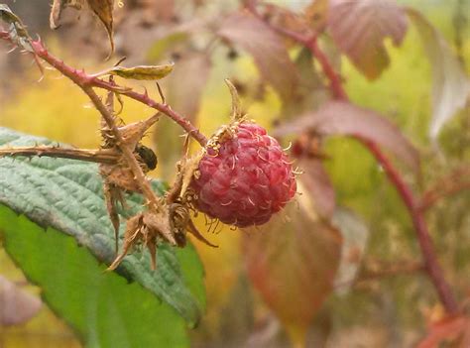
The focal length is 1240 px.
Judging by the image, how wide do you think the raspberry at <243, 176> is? About 16 mm, judging by the image.
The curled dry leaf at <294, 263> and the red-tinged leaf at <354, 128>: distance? 40 mm or so.
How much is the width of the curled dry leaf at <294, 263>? Probably around 25 mm.
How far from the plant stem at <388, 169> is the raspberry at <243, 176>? Around 156 mm, point to point.
